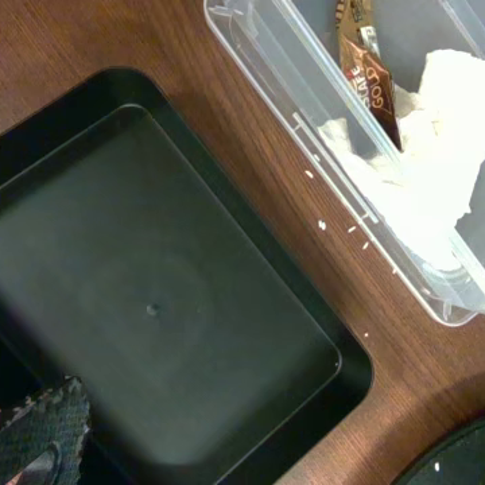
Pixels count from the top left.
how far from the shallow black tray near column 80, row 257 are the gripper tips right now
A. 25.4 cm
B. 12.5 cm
A
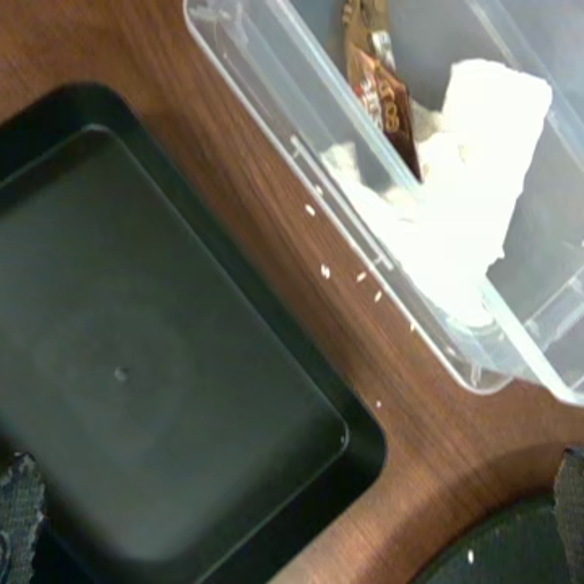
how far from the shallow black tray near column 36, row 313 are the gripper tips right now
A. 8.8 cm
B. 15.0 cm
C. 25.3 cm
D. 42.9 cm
C
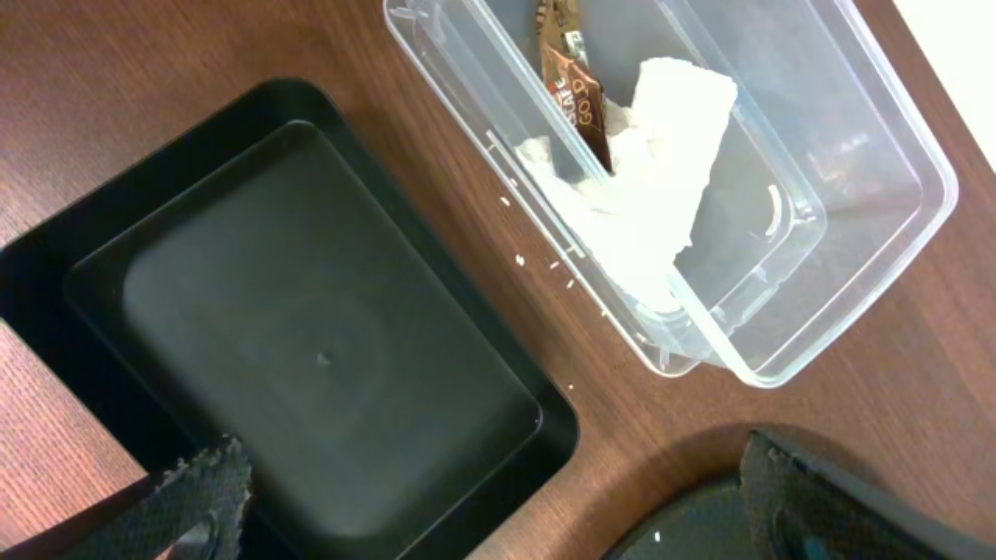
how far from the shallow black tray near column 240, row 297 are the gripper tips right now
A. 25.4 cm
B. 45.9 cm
A
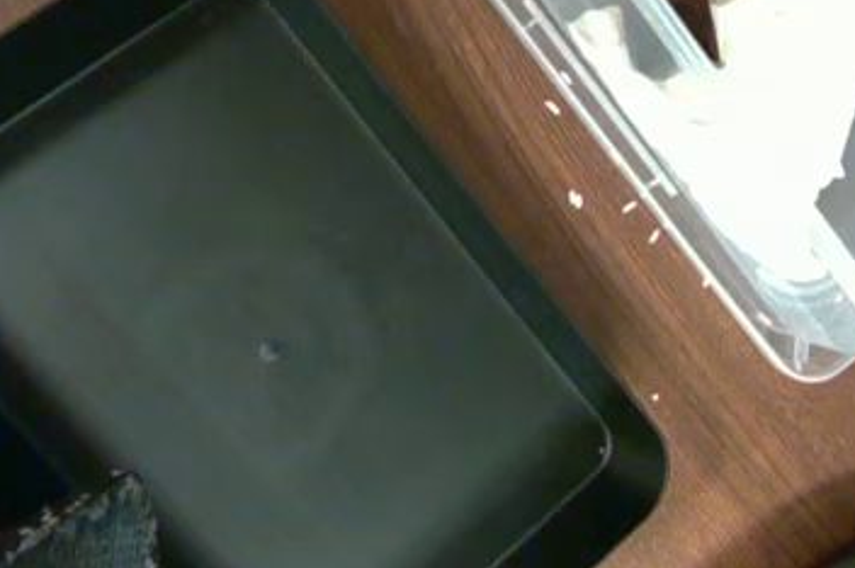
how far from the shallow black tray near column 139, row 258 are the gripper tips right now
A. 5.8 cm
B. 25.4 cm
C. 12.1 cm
B
